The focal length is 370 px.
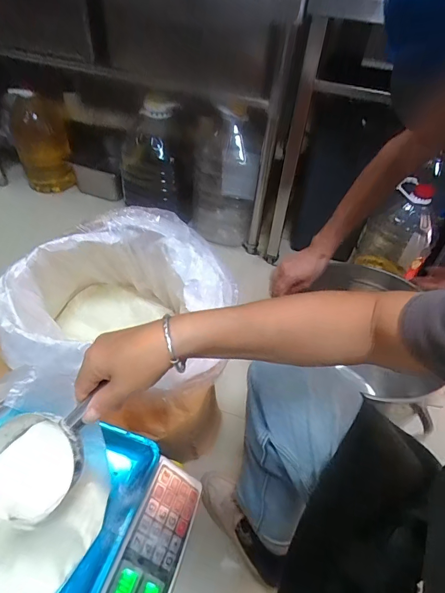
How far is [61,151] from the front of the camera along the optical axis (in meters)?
1.44

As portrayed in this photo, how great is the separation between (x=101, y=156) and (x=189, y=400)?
1333 millimetres

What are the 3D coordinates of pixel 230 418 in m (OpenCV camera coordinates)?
(0.021, 0.313, 0.960)

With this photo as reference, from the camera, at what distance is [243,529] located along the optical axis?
697 millimetres

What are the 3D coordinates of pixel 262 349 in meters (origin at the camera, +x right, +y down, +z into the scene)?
(0.039, 0.051, 0.357)

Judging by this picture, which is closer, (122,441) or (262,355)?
(262,355)

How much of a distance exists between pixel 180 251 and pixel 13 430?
0.33m

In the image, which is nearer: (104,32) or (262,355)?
(262,355)

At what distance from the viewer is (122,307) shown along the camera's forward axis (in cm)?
77.7

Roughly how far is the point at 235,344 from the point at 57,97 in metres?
1.55

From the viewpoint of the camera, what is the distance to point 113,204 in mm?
1534

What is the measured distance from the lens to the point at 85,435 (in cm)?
38.9

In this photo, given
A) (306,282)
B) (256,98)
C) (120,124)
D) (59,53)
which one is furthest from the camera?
(120,124)

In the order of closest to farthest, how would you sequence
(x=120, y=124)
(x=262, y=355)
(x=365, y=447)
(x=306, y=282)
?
(x=262, y=355) < (x=365, y=447) < (x=306, y=282) < (x=120, y=124)

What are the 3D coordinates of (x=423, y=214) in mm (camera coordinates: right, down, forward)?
(613, -250, 1137)

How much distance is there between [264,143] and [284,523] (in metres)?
0.88

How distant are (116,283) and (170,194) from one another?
585 millimetres

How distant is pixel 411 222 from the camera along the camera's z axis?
3.796 feet

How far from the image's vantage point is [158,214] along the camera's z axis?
24.59 inches

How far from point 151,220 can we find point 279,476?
0.47 meters

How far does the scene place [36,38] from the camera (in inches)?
48.00

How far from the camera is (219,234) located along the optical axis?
138.2 cm

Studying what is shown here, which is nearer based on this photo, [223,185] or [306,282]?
[306,282]
